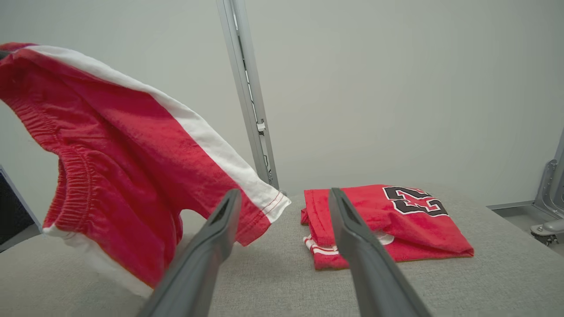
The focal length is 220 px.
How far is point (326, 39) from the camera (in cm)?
62.0
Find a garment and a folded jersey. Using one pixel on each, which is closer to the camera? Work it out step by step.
Garment: pixel (123, 153), depth ≈ 20.9 cm
Folded jersey: pixel (396, 220), depth ≈ 27.8 cm
Comparison: 20.9 < 27.8
Closer to the camera: garment
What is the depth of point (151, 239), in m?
0.218
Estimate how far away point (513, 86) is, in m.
0.622
